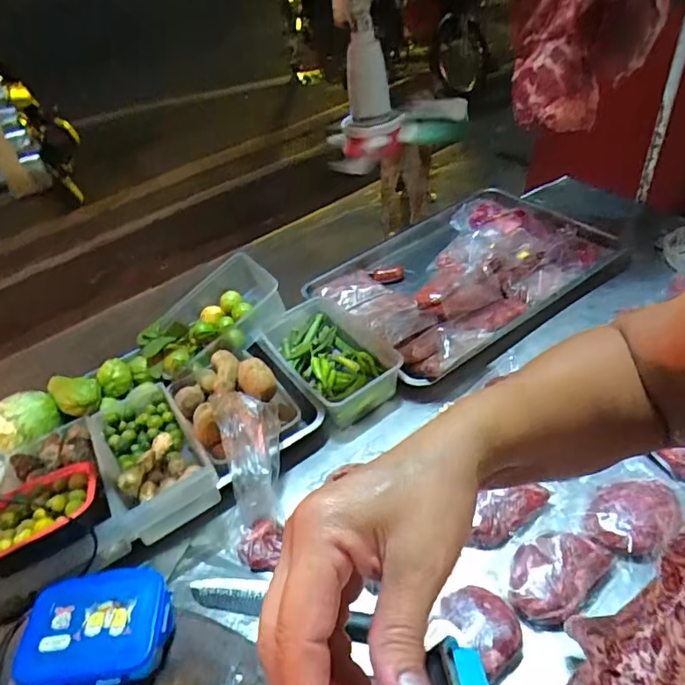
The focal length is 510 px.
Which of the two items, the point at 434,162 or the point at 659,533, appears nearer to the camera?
the point at 659,533

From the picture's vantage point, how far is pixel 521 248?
102.9 centimetres

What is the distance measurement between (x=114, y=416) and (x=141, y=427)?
48mm

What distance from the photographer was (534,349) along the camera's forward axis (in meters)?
0.92

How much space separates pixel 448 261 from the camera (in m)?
1.07

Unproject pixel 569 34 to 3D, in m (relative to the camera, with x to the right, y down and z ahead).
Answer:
(0.372, -0.505, 0.843)

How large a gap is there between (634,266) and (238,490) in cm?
85.8

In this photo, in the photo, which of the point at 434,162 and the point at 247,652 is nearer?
the point at 247,652

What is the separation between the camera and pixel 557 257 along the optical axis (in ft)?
3.41

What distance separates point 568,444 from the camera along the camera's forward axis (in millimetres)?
311

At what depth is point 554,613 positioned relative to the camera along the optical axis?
583 millimetres

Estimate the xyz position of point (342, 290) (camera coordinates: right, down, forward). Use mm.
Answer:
(-1, -106, 1043)

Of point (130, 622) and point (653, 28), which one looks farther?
point (653, 28)

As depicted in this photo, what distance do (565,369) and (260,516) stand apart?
50.2 centimetres

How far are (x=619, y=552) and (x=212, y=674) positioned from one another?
0.49 meters

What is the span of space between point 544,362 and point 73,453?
0.72 metres

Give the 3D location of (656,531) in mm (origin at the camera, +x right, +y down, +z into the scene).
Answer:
(386, 232, 632)

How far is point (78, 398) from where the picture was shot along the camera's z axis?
828 millimetres

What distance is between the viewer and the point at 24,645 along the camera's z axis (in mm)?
522

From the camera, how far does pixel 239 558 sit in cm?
69.1

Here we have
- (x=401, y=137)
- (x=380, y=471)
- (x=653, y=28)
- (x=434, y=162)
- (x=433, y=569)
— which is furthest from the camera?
(x=434, y=162)

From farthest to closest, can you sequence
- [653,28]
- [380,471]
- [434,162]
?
1. [434,162]
2. [653,28]
3. [380,471]

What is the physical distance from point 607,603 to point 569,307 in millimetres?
521
